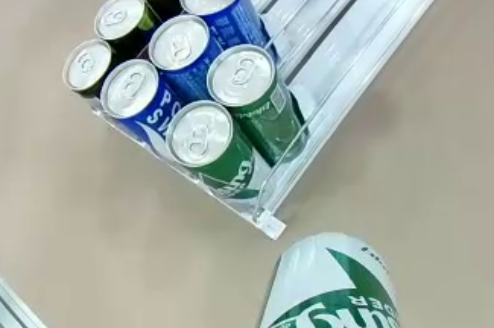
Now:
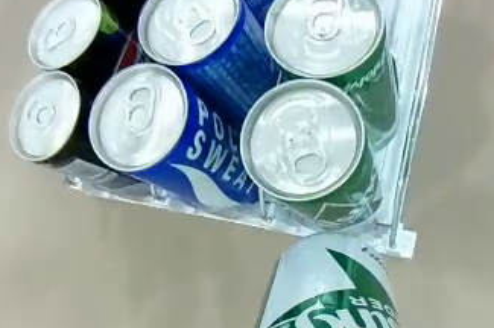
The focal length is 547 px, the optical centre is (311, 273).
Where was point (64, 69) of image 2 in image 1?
[109, 41]
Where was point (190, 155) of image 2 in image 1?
[149, 120]
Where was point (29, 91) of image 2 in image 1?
[85, 46]
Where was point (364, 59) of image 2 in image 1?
[251, 102]
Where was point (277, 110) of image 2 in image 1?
[196, 113]
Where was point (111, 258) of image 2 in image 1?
[101, 167]
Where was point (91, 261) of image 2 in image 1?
[88, 164]
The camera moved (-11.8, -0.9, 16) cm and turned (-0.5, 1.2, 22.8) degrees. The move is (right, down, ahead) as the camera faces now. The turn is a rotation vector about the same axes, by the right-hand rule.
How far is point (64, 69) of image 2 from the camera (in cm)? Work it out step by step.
Match in image 1: (109, 41)
Lens distortion: too large to triangulate
Estimated depth ~ 26.7 cm
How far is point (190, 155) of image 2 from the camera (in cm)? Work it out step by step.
Match in image 1: (149, 120)
Lens distortion: too large to triangulate
Estimated depth ~ 24.5 cm
